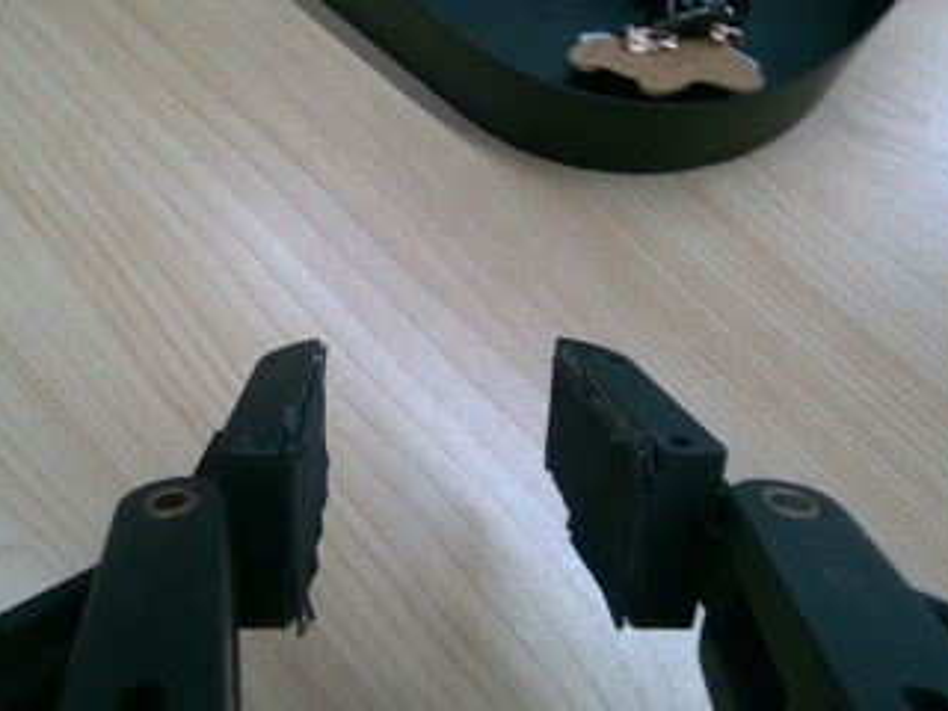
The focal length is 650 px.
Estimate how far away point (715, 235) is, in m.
0.187
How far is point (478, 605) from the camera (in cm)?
15.3
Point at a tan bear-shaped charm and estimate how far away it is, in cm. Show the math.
Location: (700, 60)
Edges: (569, 61), (759, 72)
Size in pixels = √((759 − 569)² + (72 − 61)²) = 190 px
Physical size ≈ 5.8 cm
Distance from the camera = focal length × physical size / size in pixels = 650 × 5.8 / 190 = 19.8 cm
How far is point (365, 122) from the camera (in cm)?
21.0
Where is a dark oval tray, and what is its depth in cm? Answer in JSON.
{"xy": [561, 108], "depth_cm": 18.1}
